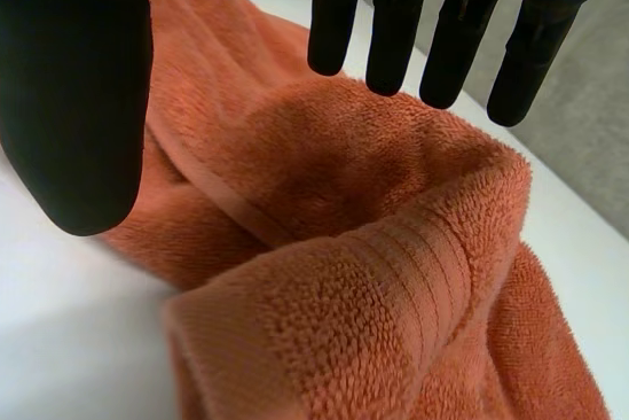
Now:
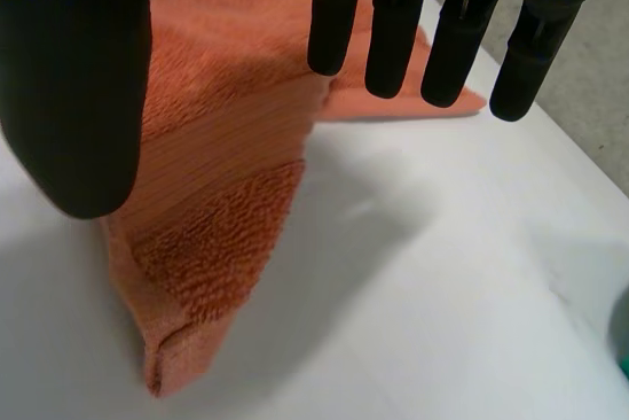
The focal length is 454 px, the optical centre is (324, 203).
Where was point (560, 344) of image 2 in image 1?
out of view
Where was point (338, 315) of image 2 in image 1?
out of view
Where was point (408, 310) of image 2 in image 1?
out of view
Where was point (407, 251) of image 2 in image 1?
out of view
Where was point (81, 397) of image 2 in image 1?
out of view
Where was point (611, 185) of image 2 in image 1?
out of view
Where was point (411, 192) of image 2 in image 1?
out of view
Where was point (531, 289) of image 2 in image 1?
out of view
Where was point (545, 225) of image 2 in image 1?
out of view
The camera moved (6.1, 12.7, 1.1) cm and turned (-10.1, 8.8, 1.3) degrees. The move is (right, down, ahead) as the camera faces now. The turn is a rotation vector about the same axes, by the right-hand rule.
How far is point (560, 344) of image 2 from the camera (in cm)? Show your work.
Match in image 1: out of view, so can't triangulate
Depth ≈ 22.8 cm
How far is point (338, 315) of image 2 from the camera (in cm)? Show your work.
Match in image 1: out of view, so can't triangulate
Depth ≈ 15.4 cm
